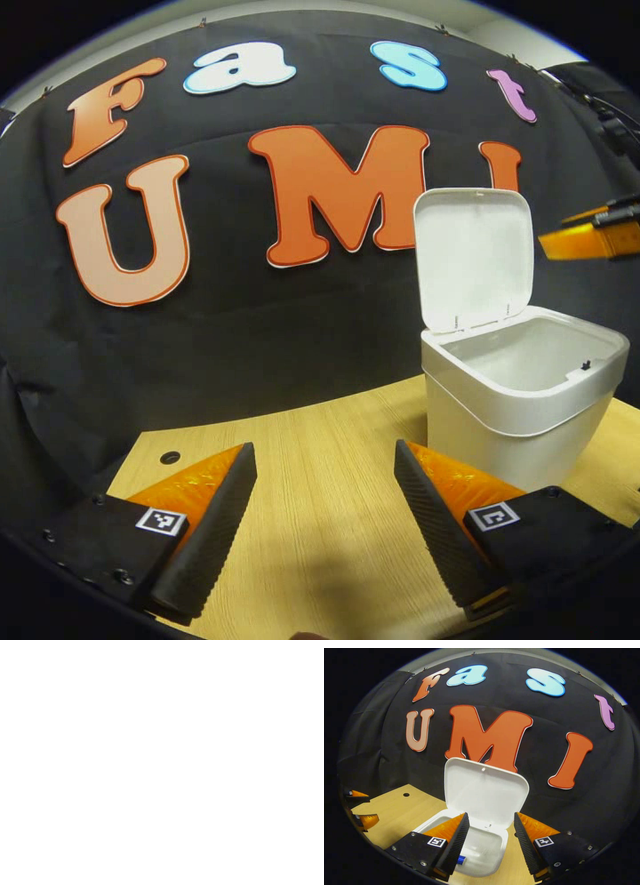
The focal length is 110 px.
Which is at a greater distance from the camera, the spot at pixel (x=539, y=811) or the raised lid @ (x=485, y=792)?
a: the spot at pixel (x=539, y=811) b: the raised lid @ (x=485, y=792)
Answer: a: the spot at pixel (x=539, y=811)
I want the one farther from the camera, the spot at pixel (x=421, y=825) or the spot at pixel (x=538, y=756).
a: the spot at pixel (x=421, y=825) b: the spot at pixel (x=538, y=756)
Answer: b: the spot at pixel (x=538, y=756)
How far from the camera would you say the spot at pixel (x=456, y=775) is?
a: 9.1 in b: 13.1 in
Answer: a: 9.1 in
